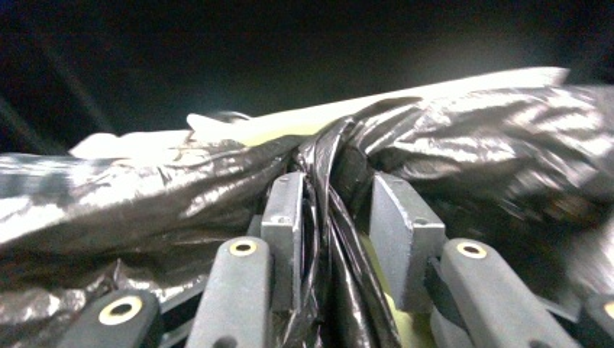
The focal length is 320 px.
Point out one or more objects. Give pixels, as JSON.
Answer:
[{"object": "bag", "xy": [146, 196]}]

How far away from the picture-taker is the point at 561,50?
49.10 inches
